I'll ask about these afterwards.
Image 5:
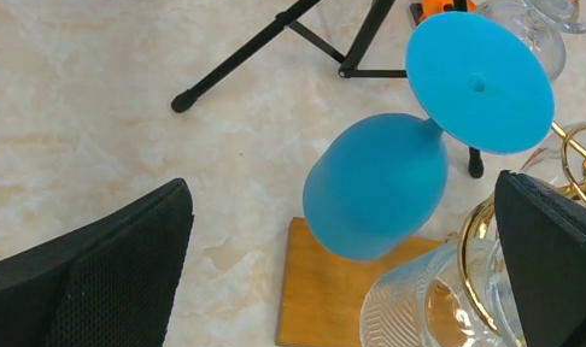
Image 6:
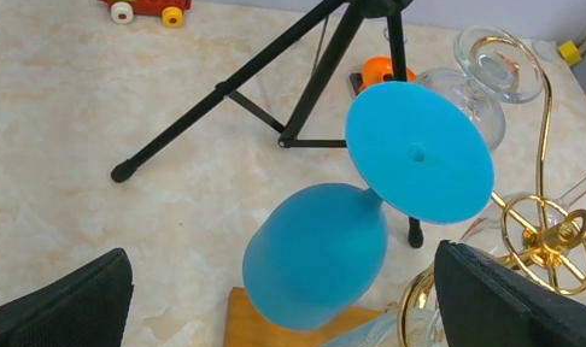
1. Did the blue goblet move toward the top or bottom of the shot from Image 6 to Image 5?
Top
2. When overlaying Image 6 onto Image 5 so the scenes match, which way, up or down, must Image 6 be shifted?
Up
